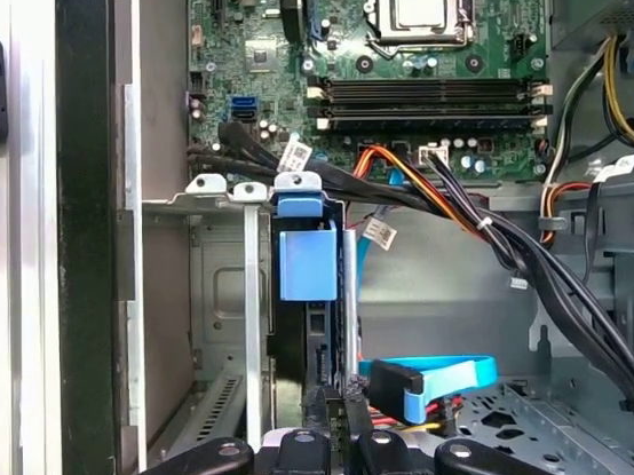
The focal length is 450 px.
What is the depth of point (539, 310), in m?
0.26
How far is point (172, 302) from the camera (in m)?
0.27
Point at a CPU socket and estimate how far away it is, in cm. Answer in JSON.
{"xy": [414, 9], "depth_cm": 30.3}
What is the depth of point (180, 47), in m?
0.29
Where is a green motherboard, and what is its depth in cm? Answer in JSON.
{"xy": [244, 57], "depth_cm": 30.8}
